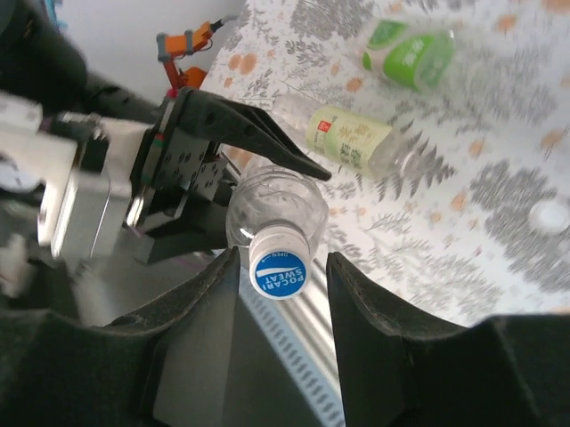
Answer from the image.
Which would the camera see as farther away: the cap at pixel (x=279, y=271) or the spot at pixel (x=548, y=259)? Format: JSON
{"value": "spot at pixel (x=548, y=259)"}
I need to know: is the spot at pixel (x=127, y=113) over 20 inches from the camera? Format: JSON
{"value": false}
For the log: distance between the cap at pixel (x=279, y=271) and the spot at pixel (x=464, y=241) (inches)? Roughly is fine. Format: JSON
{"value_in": 10}
